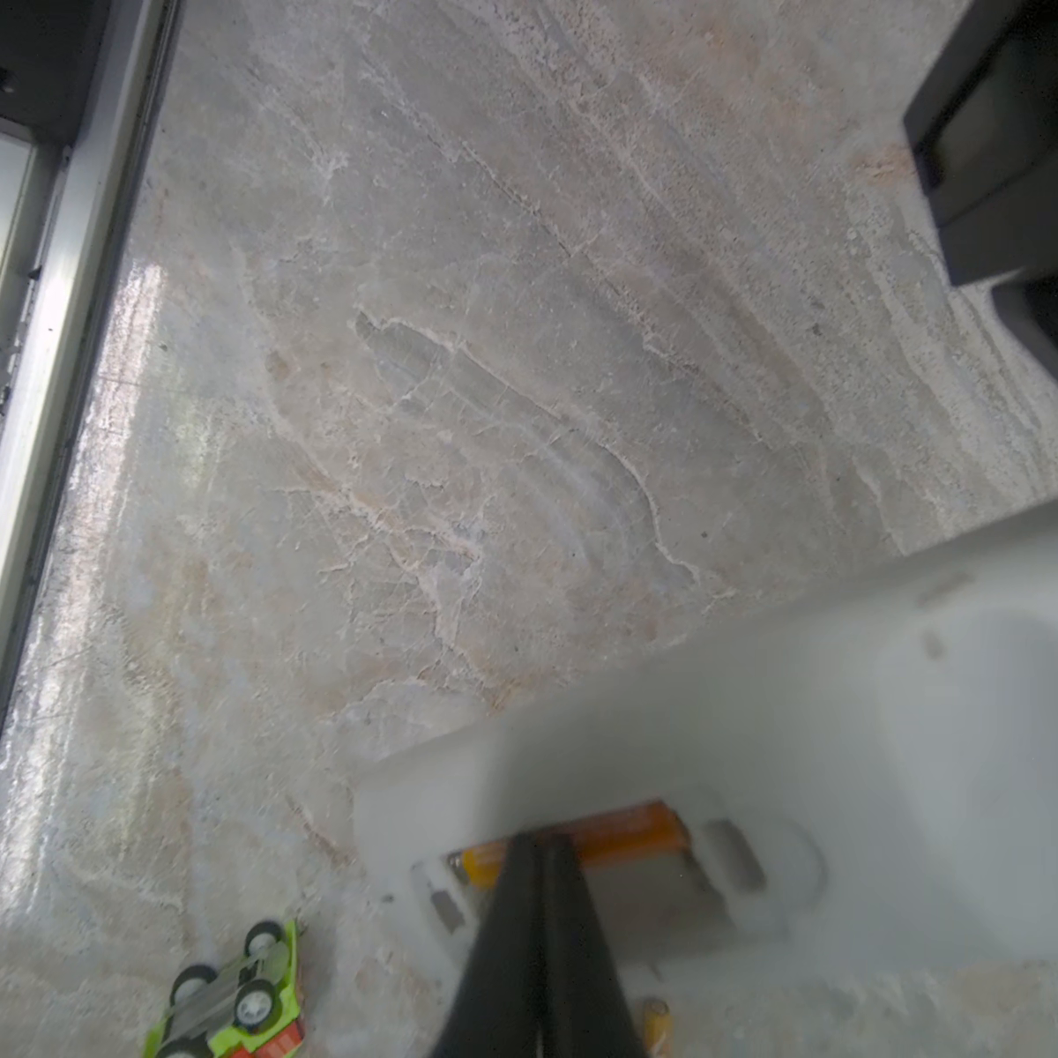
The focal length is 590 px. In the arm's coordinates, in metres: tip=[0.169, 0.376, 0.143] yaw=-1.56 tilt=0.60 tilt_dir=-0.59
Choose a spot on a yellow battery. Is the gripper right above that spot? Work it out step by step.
Yellow battery: at (652, 1026)
Spot straight below the gripper: (404, 685)
Offset right in the image ~ 0.099 m
Offset up in the image ~ -0.136 m
Image right, in the arm's axes = (cos(yaw), sin(yaw)) = (cos(-1.56), sin(-1.56)) = (0.011, -1.000)
Image up, in the arm's axes = (-sin(yaw), cos(yaw)) = (1.000, 0.011)
Move = offset right * image right + offset up * image up = 0.099 * (0.011, -1.000) + (-0.136) * (1.000, 0.011) = (-0.135, -0.100) m
New position = tip + move = (0.169, 0.376) + (-0.135, -0.100) = (0.034, 0.276) m
Distance to move = sqrt((-0.135)**2 + (-0.100)**2) = 0.168 m
Lined up (within 0.02 m)? 0.168 >= 0.02, so no
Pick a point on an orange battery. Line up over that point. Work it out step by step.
Orange battery: at (641, 831)
Spot straight below the gripper: (404, 685)
Offset right in the image ~ 0.011 m
Offset up in the image ~ 0.010 m (measured parallel to the ground, though from here the point appears below the landing spot)
Image right, in the arm's axes = (cos(yaw), sin(yaw)) = (cos(-1.56), sin(-1.56)) = (0.011, -1.000)
Image up, in the arm's axes = (-sin(yaw), cos(yaw)) = (1.000, 0.011)
Move = offset right * image right + offset up * image up = 0.011 * (0.011, -1.000) + 0.010 * (1.000, 0.011) = (0.010, -0.011) m
New position = tip + move = (0.169, 0.376) + (0.010, -0.011) = (0.179, 0.365) m
Distance to move = sqrt(0.010**2 + (-0.011)**2) = 0.015 m
Lined up to begin with (within 0.02 m)? 0.015 < 0.02, so yes
